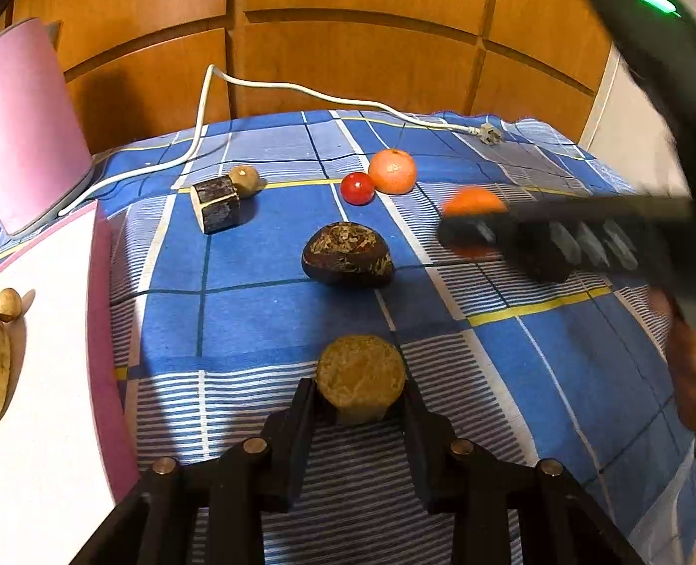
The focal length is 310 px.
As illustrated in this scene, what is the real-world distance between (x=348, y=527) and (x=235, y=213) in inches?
7.10

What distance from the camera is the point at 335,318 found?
151 mm

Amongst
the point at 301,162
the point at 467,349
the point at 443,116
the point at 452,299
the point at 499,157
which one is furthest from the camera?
the point at 443,116

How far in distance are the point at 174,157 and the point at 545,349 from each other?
1.223 feet

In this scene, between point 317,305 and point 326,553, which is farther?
point 317,305

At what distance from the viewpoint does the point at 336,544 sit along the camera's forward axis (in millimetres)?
77

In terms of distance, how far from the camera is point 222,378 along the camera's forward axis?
12.0cm

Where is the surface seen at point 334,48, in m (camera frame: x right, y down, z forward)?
(-0.021, -0.335, 0.341)

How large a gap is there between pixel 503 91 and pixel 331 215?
48.1cm

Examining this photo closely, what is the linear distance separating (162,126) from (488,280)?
1.503 ft

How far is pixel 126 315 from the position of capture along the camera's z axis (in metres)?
0.134

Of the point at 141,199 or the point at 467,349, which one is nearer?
the point at 467,349

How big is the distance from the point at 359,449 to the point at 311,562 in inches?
1.96

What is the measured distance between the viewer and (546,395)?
4.90 inches

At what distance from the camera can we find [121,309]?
136 millimetres

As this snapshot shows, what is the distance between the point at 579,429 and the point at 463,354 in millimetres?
79

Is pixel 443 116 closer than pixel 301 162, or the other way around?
pixel 301 162

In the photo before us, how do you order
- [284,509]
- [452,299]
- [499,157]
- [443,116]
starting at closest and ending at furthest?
[284,509], [452,299], [499,157], [443,116]

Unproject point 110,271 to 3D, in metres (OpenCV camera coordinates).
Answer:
(-0.153, -0.011, 0.154)

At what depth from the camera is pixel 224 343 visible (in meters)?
0.133

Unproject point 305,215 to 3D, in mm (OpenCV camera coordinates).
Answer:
(-30, -47, 211)

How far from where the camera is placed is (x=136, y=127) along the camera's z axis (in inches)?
12.83

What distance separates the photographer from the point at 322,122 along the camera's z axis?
345 millimetres
